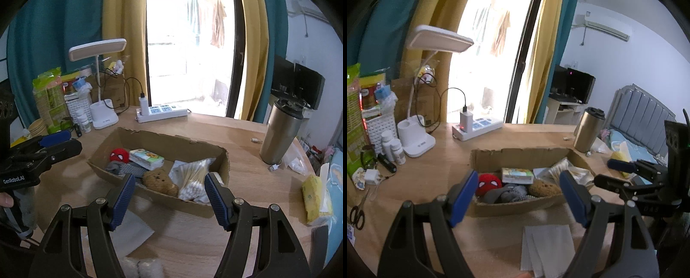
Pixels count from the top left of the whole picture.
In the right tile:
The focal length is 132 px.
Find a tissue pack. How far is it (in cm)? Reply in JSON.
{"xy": [517, 175], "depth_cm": 25.6}
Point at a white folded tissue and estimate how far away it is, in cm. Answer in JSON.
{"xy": [547, 245], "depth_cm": 16.9}
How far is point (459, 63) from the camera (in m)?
1.284
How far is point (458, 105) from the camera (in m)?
1.808
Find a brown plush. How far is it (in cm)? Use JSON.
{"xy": [543, 188], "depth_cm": 24.5}
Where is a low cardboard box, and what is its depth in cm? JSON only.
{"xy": [518, 155], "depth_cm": 29.1}
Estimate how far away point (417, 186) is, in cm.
20.7
